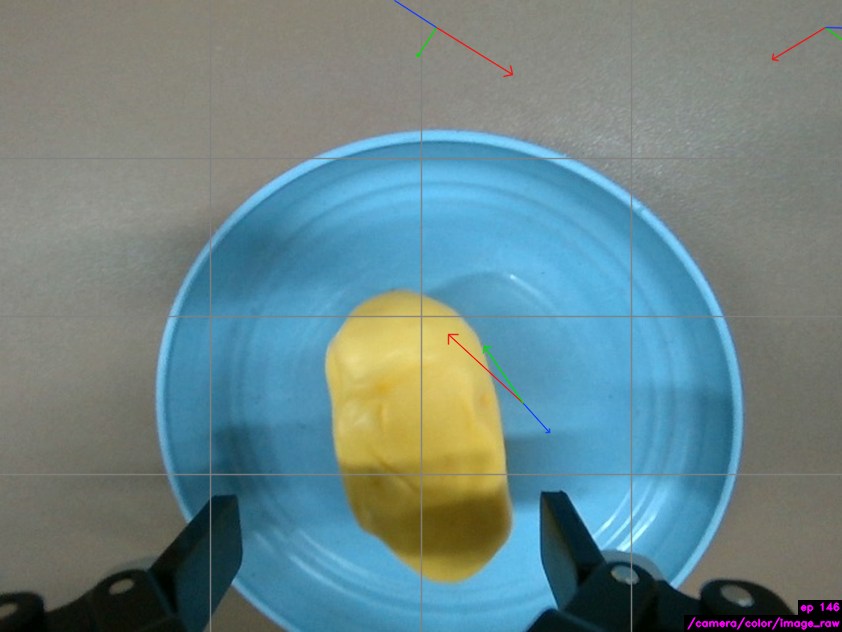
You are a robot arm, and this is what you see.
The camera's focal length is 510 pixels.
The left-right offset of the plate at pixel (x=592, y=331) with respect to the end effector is 7.0 cm right.
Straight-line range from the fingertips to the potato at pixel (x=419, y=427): 4.1 cm.
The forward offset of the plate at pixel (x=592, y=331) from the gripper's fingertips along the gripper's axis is 2.1 cm.
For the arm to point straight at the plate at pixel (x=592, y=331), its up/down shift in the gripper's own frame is 5.3 cm up.
